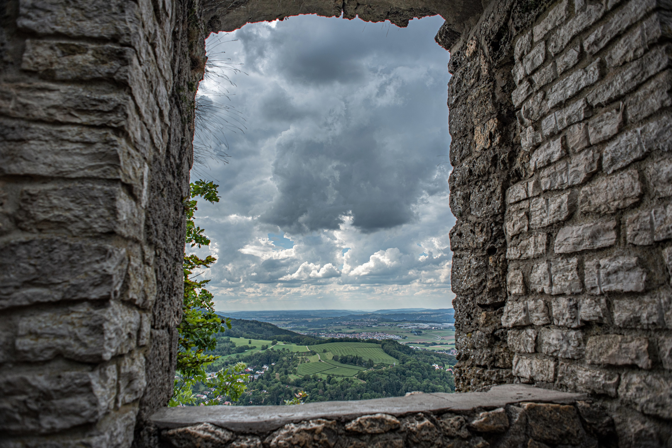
Is the spot at (584, 99) less than 3.6 metres out from the lens? Answer yes or no. -> yes
Please report the distance between the lens and the rough stone block near (80, 210). Answer in m. Reply in plain English. -> I'd say 0.94 metres.
Figure out the depth difference between the limestone brick near (618, 351) and the closer spot at (64, 238)
Answer in m. Reply in plain English. -> That's about 0.39 metres.
Tell me the distance from the camera to the spot at (594, 125). Answer in m. Reply in plain English. -> It's about 1.46 metres away.
distance from camera to the spot at (544, 35) in m? Reply in plain English. -> It's 1.70 metres away.
Find the distance between the limestone brick near (618, 351) and the spot at (544, 35). Answer in m. Reply in plain English. -> Around 1.26 metres, point to point.
